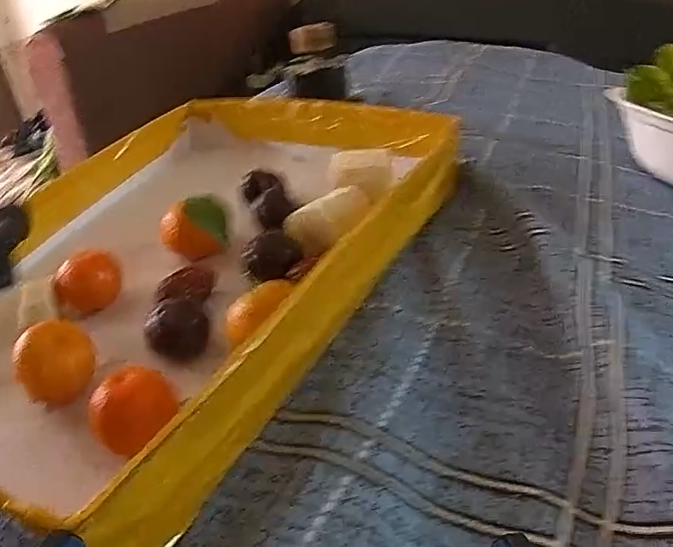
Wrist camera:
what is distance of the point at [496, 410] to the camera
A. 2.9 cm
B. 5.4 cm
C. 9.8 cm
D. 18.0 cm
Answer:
D.
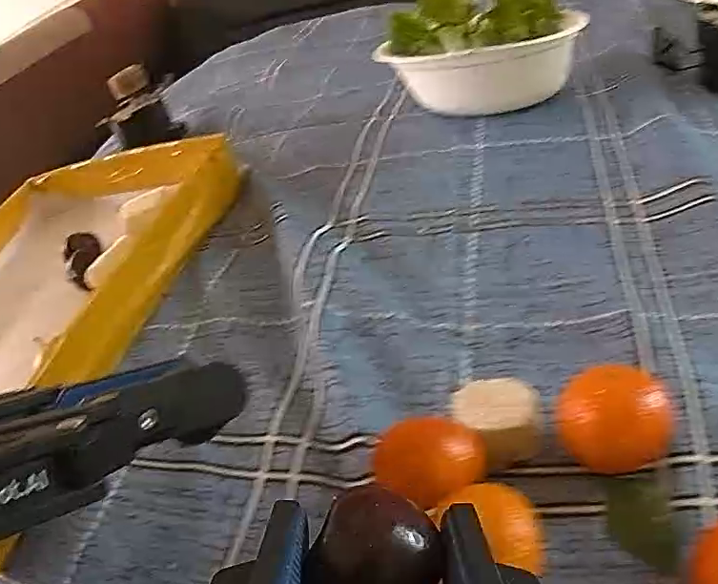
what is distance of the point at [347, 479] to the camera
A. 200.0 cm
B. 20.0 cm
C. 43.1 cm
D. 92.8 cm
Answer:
B.
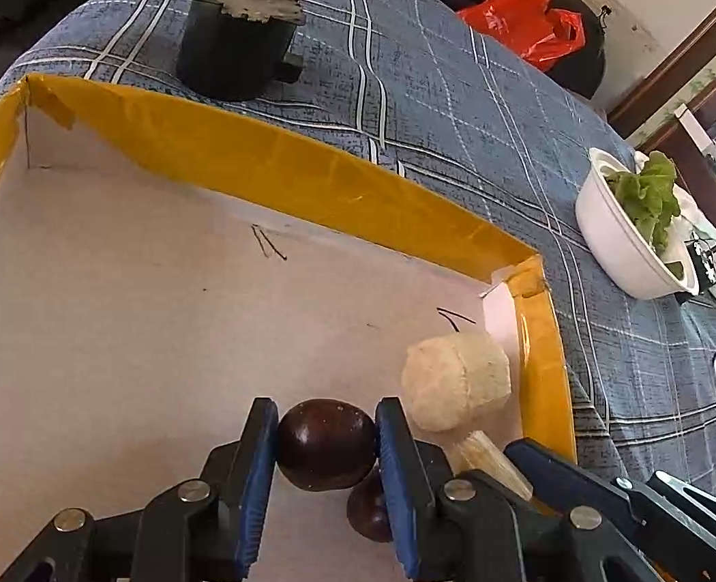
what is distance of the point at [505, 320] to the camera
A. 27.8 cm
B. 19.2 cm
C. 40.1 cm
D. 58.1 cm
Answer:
B.
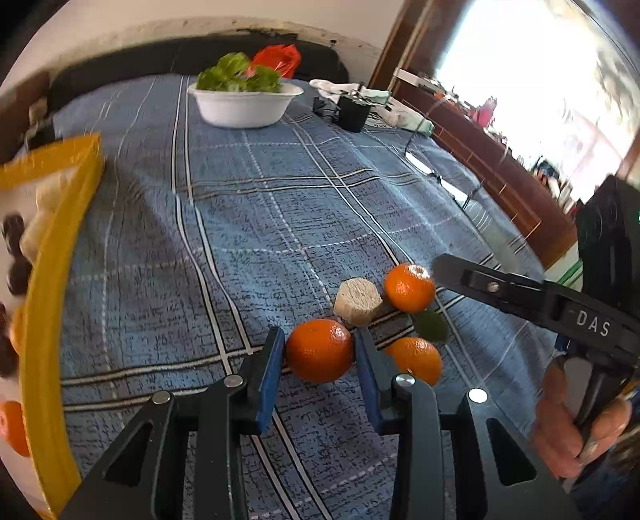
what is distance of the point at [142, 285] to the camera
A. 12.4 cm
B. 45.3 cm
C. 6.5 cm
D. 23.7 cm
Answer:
A.
